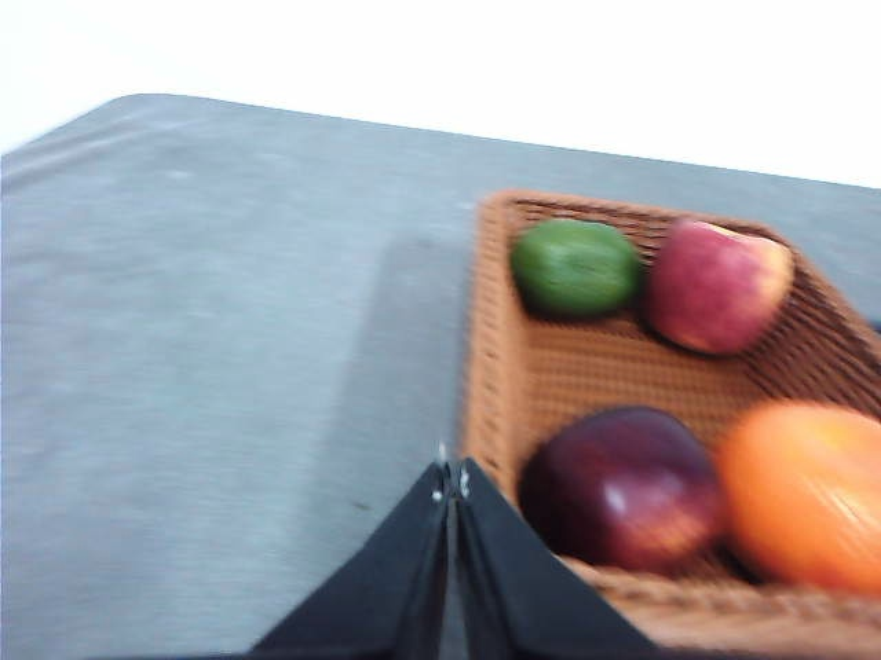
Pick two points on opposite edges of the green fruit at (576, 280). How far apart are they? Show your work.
True span ~ 5.7 cm
Edge pixels: (576, 220), (576, 318)
Span in pixels = 318 - 220 = 98 px
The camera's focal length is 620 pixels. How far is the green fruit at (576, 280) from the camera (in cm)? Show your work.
Depth = focal length * true span / span in pixels = 620 * 5.7 / 98 = 36.1 cm
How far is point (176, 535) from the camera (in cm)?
24.1
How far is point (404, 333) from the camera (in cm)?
37.1
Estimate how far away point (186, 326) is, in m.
0.350
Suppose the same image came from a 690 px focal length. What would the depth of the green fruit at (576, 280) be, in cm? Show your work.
Depth = focal length * true span / span in pixels = 690 * 5.7 / 98 = 40.1 cm
